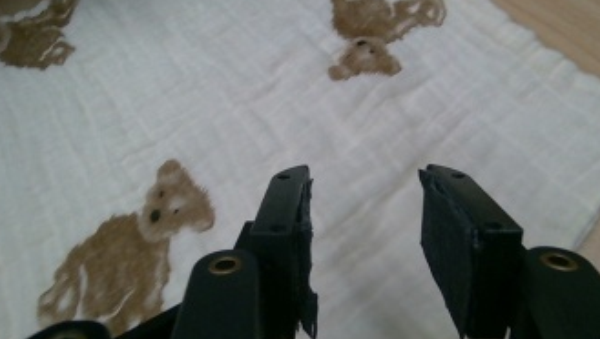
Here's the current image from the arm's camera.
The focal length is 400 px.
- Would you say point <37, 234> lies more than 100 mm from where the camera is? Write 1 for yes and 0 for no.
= 1
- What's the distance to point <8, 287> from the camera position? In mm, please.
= 166
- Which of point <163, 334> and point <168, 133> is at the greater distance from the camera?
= point <168, 133>
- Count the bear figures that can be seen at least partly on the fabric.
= There are three bear figures at least partly in view.
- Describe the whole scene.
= A white cloth printed with brown teddy bears lies on a light wood-coloured surface. The black jaws of a gripper reach in from the bottom of the photo, open with nothing held between them.
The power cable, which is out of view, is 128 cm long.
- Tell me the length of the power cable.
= The power cable is 128 cm long.
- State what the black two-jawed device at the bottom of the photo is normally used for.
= It is a gripper, normally used for grasping and holding objects.
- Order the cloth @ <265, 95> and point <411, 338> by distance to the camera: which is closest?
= point <411, 338>
